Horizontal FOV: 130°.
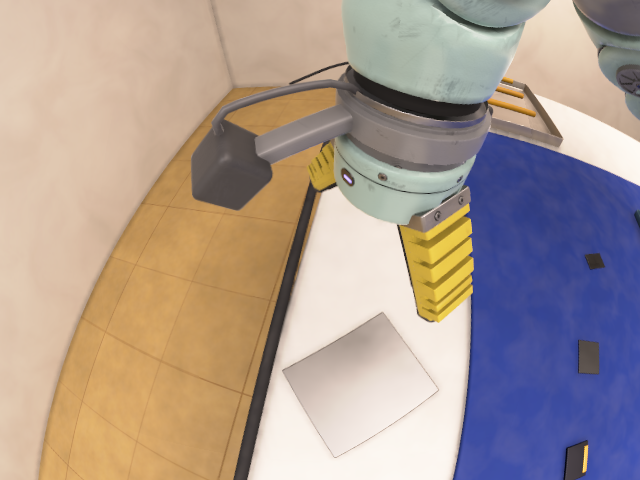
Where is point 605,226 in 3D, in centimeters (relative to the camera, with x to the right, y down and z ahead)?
(57.9, -2.7, 35.9)

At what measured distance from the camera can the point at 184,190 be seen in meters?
1.549

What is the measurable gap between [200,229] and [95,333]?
0.812m

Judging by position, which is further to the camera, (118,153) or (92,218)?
(118,153)

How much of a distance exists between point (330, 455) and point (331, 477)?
0.027 metres

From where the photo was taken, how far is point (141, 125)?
1.384 m

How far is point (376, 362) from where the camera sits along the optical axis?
0.967 feet

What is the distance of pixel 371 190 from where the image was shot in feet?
0.389

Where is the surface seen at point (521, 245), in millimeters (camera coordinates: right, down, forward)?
(311, 8, 357)

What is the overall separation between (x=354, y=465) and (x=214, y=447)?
35.20 inches

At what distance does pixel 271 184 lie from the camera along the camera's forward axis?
4.949 ft

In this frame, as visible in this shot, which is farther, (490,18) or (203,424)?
(203,424)

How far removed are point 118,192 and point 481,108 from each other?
1760mm

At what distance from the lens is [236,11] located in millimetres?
1636

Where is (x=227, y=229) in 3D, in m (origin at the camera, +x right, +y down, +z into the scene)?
(-0.464, -0.053, 1.358)

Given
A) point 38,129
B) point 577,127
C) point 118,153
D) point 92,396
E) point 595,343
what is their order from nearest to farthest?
point 595,343, point 577,127, point 38,129, point 92,396, point 118,153

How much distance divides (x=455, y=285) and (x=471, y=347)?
20.7 cm

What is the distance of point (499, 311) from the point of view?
0.307 m

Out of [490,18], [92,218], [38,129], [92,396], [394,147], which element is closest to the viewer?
[490,18]

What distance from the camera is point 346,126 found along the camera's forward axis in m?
0.100

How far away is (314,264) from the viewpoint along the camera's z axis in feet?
1.232

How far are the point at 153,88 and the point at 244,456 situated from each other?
1923 mm
